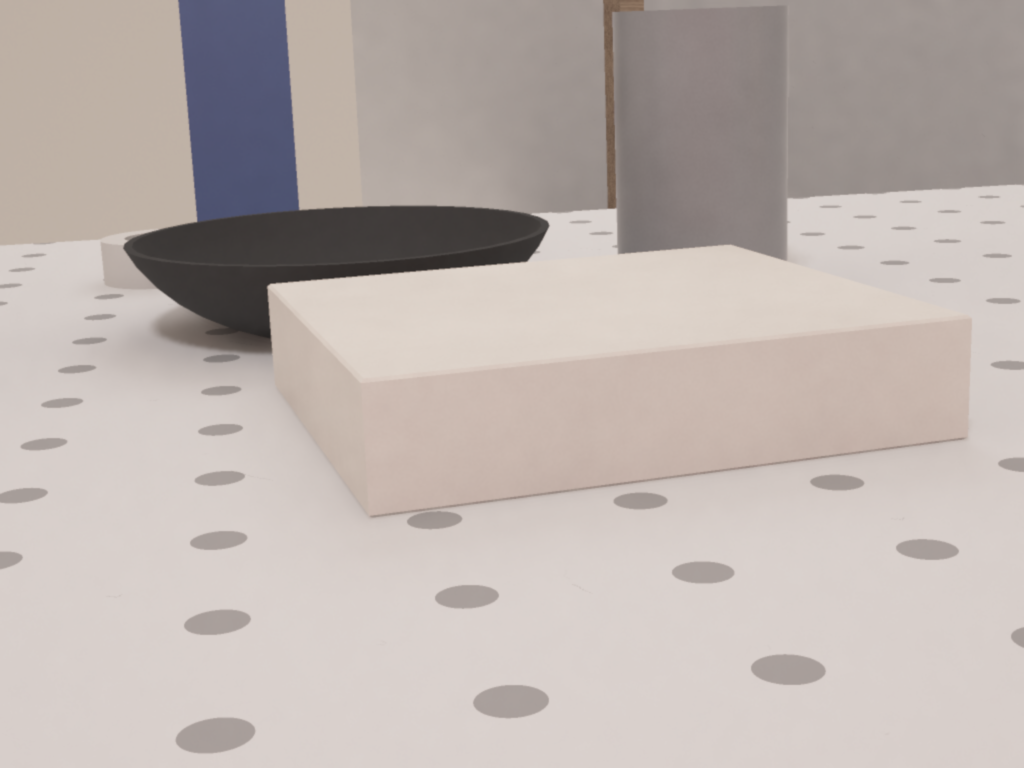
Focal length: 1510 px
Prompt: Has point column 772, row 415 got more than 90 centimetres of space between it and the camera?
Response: Nope

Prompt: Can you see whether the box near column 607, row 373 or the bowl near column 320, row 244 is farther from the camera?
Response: The bowl, it's more distant.

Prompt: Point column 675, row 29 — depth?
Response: Maybe 53.5 centimetres.

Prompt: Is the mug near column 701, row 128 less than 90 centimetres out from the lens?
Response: Yep

